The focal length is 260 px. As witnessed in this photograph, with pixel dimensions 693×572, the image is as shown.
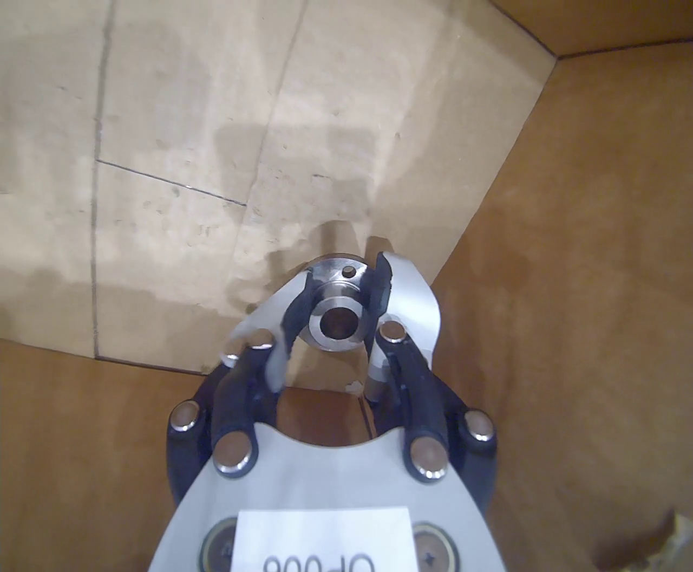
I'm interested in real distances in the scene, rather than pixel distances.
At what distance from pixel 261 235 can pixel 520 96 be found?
14.1 cm

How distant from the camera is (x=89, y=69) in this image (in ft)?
0.279

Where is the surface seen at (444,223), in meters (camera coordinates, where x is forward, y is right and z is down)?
(0.139, 0.060, -0.030)

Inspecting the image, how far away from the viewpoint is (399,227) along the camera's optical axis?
13.6 centimetres

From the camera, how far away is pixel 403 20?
93 mm

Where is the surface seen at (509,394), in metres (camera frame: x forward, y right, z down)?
(0.096, 0.068, 0.045)

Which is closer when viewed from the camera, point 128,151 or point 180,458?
point 180,458

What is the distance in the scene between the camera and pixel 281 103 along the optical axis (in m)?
0.101

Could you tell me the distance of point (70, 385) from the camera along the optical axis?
0.128 meters

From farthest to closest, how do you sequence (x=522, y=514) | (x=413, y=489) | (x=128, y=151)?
(x=128, y=151) → (x=522, y=514) → (x=413, y=489)

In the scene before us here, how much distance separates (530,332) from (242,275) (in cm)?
13.1

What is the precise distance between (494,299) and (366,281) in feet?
0.192

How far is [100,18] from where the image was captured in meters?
0.078

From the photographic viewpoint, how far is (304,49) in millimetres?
93

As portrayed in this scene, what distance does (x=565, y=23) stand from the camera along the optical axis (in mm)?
79

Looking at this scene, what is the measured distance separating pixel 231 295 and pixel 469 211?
0.136m

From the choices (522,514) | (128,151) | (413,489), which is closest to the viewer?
(413,489)

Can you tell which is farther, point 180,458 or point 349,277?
point 349,277

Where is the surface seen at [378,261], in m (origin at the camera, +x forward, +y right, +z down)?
(0.119, 0.020, -0.007)

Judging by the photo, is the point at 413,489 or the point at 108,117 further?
the point at 108,117

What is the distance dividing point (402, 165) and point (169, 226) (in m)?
0.111

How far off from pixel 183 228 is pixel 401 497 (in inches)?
5.00

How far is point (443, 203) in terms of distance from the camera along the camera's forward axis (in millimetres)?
133
